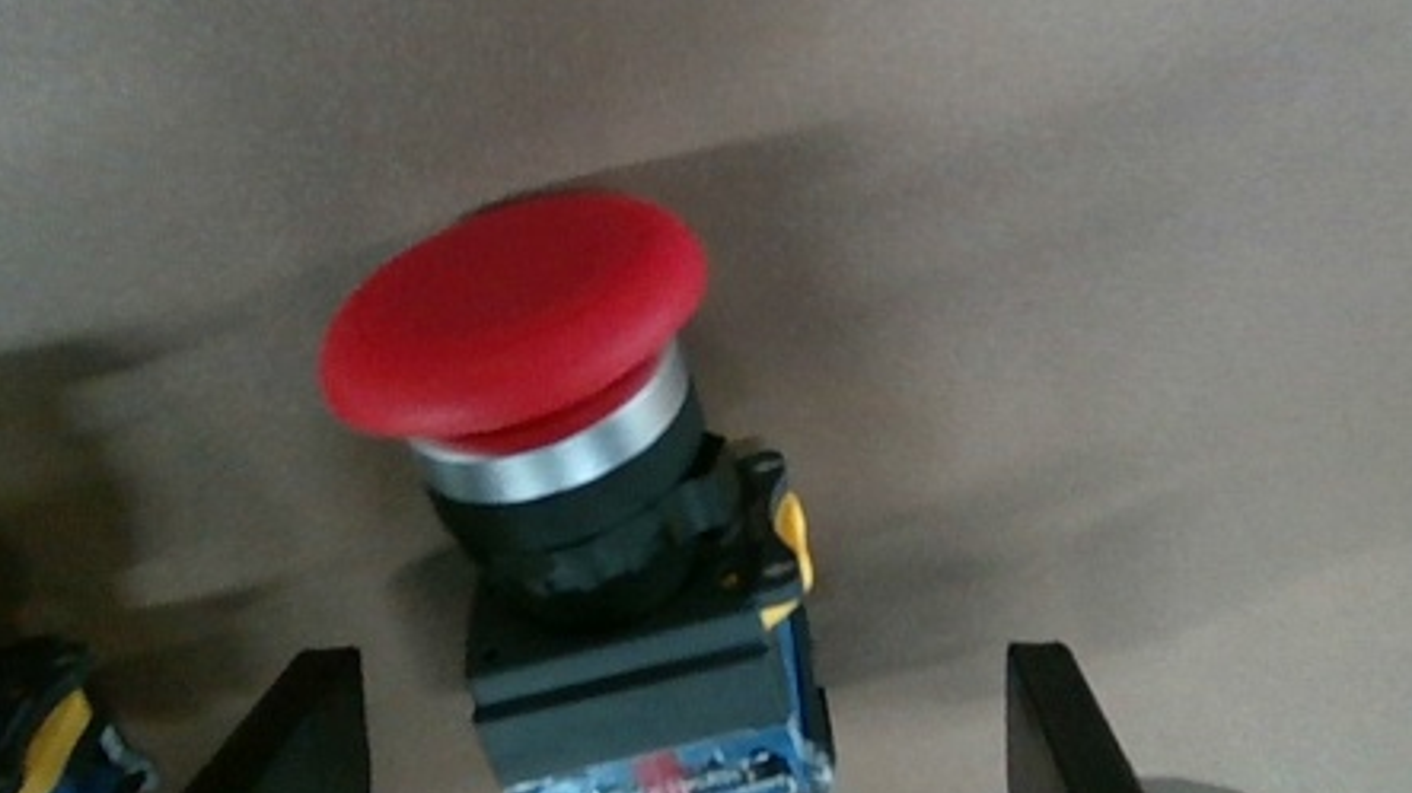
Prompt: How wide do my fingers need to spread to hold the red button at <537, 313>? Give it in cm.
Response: 4.0 centimetres

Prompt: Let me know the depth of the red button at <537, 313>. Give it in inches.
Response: 4.8 inches

